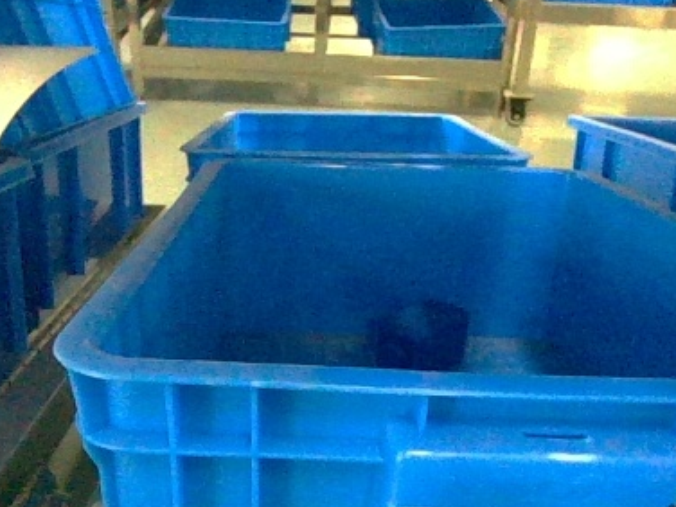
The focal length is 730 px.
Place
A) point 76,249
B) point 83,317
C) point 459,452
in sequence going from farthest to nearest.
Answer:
point 76,249 > point 83,317 > point 459,452

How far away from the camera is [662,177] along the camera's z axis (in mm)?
775

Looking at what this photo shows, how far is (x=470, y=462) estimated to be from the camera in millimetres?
212

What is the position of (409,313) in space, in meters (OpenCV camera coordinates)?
(0.056, 0.049, 0.582)

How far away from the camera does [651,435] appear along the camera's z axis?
0.222 metres

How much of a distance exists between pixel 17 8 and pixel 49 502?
68.1 cm

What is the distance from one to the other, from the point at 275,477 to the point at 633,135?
74.1 centimetres

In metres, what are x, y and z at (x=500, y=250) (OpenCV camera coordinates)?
(0.138, -0.001, 0.630)

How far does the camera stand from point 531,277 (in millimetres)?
634

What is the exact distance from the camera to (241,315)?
2.076ft

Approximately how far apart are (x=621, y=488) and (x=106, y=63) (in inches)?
33.69

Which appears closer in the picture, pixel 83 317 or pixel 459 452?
pixel 459 452

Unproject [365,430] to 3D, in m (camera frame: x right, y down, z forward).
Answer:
(0.009, 0.056, 0.224)

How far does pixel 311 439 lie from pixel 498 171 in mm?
430

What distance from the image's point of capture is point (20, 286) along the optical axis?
1.837 feet

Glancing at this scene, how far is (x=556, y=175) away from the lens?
614 mm

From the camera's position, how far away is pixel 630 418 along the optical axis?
0.222m

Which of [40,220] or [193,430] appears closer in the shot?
[193,430]

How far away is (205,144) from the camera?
2.400 feet

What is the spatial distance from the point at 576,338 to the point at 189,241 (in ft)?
1.070

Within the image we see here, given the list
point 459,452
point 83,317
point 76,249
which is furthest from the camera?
point 76,249

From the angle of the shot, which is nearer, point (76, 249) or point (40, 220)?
point (40, 220)

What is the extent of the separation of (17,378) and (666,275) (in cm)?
44.6
